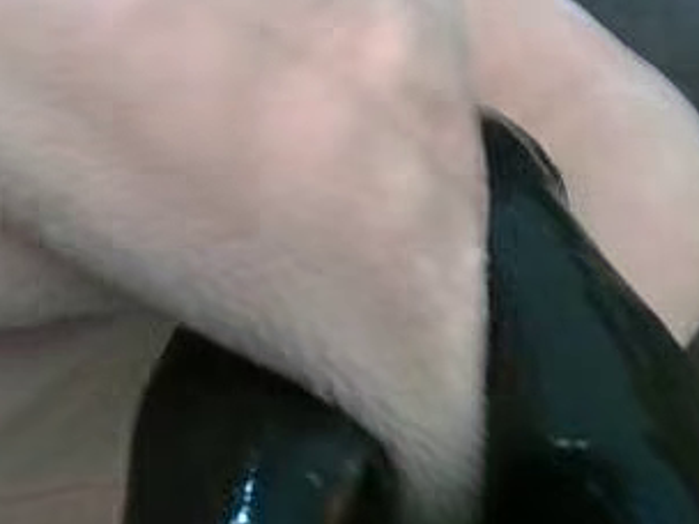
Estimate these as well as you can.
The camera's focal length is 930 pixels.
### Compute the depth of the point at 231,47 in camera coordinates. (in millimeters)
59 mm or so.

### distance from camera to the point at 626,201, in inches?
Somewhere near 4.2 in.

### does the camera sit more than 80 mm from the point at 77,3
no

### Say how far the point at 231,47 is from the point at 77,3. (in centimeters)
They're about 1.0 cm apart.

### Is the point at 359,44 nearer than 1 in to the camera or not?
no

